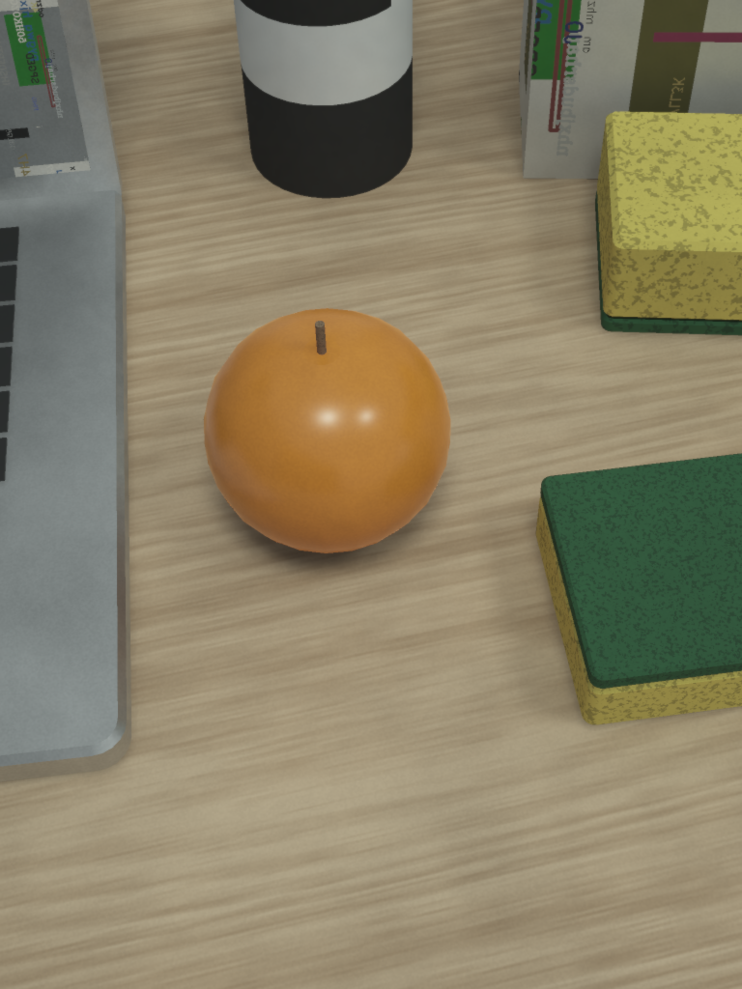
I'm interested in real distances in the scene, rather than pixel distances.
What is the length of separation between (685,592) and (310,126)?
0.707ft

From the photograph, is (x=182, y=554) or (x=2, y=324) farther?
(x=2, y=324)

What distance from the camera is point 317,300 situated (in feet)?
1.56

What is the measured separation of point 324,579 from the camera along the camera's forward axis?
1.329 feet

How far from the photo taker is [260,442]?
14.50 inches

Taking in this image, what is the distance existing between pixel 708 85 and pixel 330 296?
145 mm

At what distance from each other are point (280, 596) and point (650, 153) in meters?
0.19

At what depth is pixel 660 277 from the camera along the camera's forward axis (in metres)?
0.44

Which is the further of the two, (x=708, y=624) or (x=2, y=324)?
(x=2, y=324)

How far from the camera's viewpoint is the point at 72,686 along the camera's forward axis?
1.219ft

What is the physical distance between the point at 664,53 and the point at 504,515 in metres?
0.17

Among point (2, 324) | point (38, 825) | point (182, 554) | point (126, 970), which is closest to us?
point (126, 970)

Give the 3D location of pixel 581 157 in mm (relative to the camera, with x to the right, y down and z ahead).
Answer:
(74, -119, 502)

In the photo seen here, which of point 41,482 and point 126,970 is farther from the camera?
point 41,482

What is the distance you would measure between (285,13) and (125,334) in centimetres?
11.4

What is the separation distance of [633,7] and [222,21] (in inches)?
7.57

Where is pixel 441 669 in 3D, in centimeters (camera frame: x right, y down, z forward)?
(1.9, 4.8, 38.6)

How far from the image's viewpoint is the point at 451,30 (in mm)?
569

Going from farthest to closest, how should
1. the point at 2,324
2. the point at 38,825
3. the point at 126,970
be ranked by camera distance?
the point at 2,324 > the point at 38,825 > the point at 126,970

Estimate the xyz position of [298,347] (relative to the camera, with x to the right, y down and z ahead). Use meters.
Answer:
(-0.019, -0.039, 0.374)

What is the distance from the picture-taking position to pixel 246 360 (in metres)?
0.38

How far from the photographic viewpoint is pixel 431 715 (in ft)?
1.24

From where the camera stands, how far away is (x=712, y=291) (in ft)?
1.46
